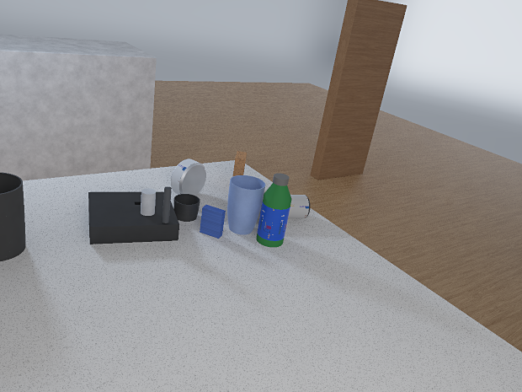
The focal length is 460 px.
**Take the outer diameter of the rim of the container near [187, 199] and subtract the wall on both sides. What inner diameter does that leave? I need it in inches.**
2

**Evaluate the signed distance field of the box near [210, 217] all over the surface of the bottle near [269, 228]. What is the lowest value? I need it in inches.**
3

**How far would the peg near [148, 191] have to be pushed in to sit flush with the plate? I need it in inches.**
2

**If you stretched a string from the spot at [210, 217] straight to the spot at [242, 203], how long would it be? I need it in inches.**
3

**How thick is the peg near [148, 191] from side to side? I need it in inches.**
1

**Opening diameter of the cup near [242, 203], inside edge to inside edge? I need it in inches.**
3

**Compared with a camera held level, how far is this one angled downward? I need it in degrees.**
24

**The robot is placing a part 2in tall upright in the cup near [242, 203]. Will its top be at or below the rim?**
Yes.

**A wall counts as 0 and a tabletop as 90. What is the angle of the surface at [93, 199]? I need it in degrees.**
90

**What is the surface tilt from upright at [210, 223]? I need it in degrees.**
0

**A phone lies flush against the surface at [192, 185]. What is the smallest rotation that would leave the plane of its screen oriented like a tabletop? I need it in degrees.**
90

